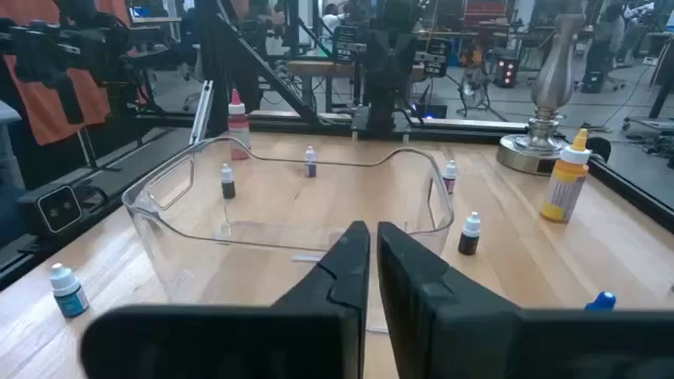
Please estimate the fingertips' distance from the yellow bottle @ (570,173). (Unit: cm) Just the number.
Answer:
41
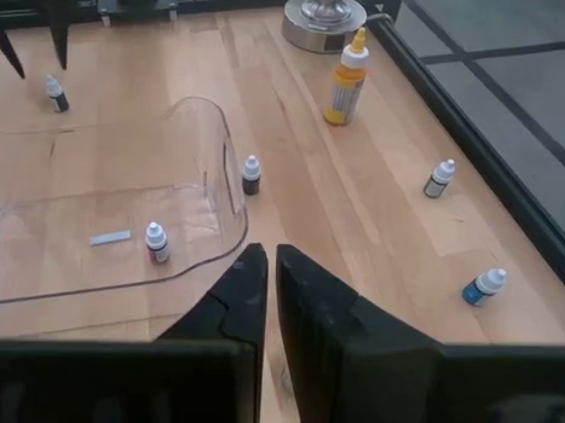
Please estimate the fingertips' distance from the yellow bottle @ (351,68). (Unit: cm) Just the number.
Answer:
38
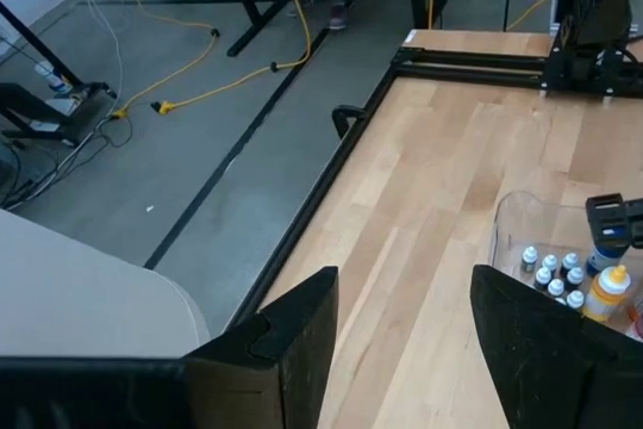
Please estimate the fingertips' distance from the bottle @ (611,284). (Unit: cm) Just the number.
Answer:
42
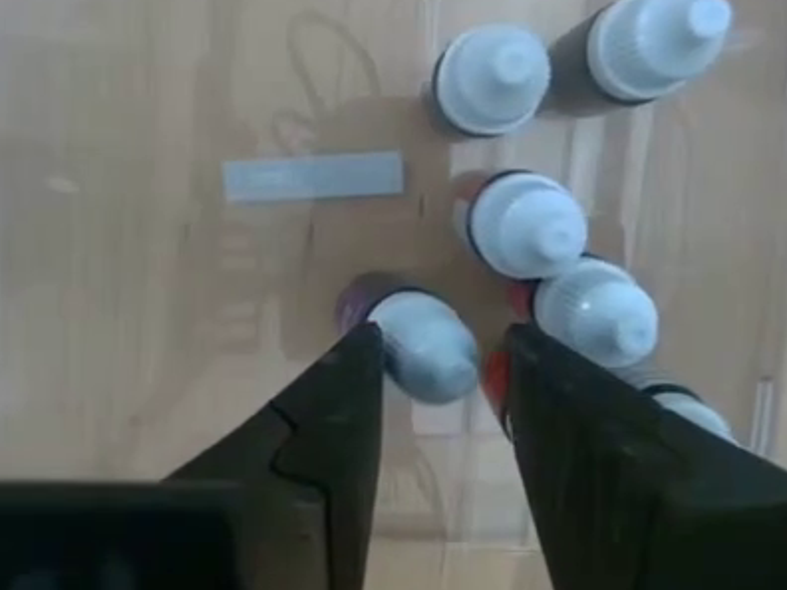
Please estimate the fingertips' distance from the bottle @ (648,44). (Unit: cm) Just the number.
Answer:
6
